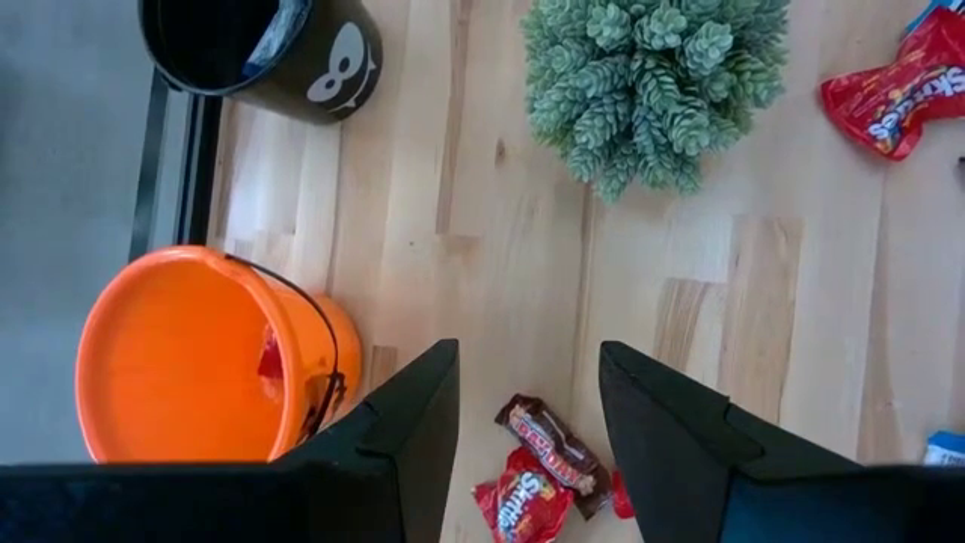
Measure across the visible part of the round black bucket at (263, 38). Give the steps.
Real size ~ 15.9 cm
Opposite edges: (154, 61), (380, 61)
Apparent size = 380 - 154 = 226 px
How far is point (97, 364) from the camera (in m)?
0.320
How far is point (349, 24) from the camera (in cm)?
34.5
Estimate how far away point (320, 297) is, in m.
0.386
